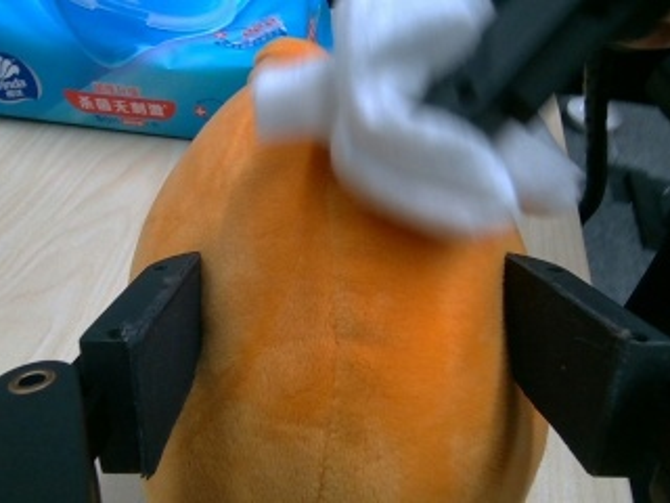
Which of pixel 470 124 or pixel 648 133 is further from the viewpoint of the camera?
pixel 648 133

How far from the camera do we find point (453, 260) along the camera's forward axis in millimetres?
87

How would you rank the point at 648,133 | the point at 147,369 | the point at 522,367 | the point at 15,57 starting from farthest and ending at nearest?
the point at 648,133, the point at 15,57, the point at 522,367, the point at 147,369

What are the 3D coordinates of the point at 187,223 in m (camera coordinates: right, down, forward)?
(-0.033, -0.006, 0.098)

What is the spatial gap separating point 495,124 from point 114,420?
8.1 cm

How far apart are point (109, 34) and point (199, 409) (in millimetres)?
214

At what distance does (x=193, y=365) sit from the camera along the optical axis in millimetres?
87

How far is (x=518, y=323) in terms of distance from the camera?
91 mm

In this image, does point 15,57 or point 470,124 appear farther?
point 15,57

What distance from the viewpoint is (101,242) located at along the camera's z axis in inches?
8.30

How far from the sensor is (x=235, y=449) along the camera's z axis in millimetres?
80

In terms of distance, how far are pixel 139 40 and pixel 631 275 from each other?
120.6 cm

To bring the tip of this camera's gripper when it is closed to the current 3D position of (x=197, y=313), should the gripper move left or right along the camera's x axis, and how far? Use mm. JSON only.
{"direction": "left", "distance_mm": 31}

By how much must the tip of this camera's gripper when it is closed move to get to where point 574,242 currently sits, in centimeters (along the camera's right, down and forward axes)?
(12.0, -1.2, 12.8)

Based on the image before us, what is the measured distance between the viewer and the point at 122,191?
0.762 ft

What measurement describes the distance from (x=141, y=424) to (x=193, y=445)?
0.068ft

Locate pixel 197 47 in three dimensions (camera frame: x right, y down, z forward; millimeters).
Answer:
(-70, -104, 227)

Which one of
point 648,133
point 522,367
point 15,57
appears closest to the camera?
point 522,367

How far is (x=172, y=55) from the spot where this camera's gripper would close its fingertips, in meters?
0.173

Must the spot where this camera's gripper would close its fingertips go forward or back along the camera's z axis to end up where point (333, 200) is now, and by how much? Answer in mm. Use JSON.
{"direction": "back", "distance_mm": 27}

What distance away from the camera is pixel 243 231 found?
0.295ft

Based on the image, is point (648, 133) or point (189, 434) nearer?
point (189, 434)

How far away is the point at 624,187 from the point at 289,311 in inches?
58.59

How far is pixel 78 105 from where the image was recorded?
0.242 meters

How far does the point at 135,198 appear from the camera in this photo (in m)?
0.230

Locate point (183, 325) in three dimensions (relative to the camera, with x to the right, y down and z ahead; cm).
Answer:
(-2.8, 1.4, 8.1)

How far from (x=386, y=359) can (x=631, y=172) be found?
1540mm
